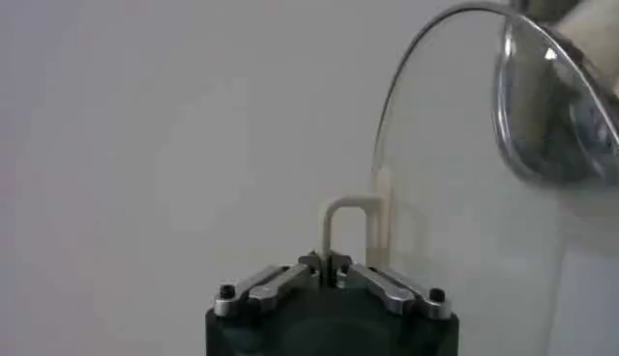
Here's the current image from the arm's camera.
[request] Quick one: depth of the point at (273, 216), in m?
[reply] 0.551 m.
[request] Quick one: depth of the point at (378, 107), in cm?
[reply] 52.4 cm.
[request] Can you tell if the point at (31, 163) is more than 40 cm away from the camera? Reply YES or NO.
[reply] YES.
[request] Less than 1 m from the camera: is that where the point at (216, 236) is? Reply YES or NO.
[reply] YES.
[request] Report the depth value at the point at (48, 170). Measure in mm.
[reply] 588 mm.
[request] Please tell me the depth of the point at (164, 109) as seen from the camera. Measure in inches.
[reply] 22.2 in.
